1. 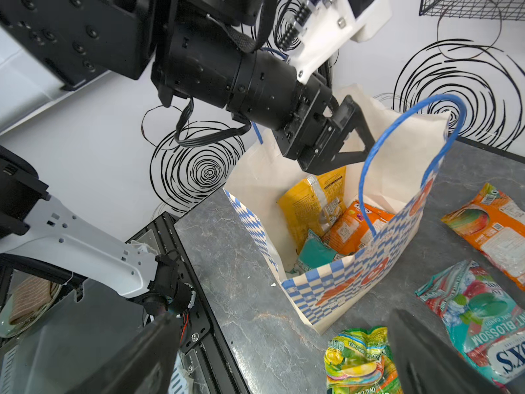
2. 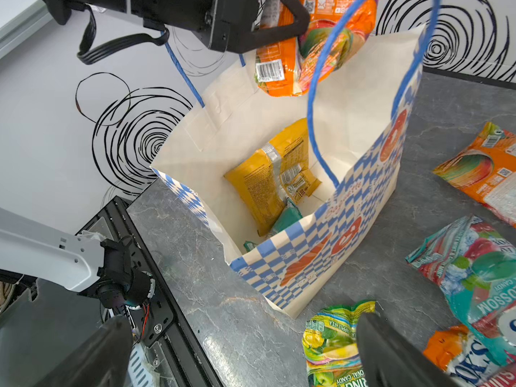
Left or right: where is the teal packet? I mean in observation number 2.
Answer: right
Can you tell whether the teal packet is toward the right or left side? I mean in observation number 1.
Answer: right
